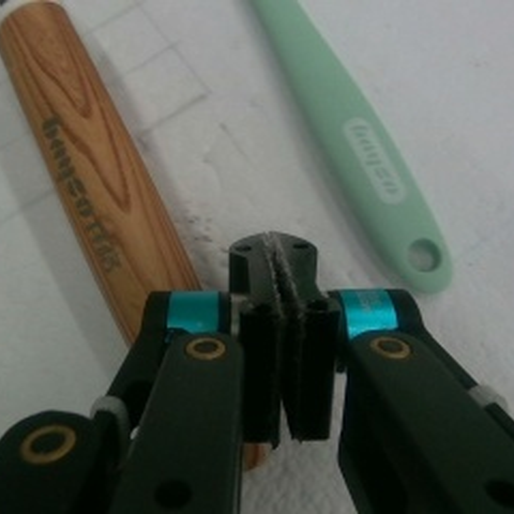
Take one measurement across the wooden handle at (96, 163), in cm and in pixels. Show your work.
Physical size ≈ 2.1 cm
Edge pixels: (56, 183), (133, 147)
Size in pixels = sqrt((133 - 56)^2 + (183 - 147)^2) = 85 px
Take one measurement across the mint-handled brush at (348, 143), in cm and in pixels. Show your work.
Physical size ≈ 1.6 cm
Edge pixels: (327, 155), (382, 126)
Size in pixels = sqrt((382 - 327)^2 + (155 - 126)^2) = 62 px
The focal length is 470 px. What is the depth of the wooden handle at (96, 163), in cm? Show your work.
Depth = focal length * physical size / size in pixels = 470 * 2.1 / 85 = 11.6 cm
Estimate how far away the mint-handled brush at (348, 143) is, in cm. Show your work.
Depth = focal length * physical size / size in pixels = 470 * 1.6 / 62 = 12.1 cm
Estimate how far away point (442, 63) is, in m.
0.129
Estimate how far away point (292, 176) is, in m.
0.122
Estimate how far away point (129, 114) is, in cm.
13.0
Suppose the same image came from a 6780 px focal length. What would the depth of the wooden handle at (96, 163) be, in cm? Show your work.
Depth = focal length * physical size / size in pixels = 6780 * 2.1 / 85 = 167.5 cm
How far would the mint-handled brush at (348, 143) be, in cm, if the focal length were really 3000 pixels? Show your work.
Depth = focal length * physical size / size in pixels = 3000 * 1.6 / 62 = 77.4 cm
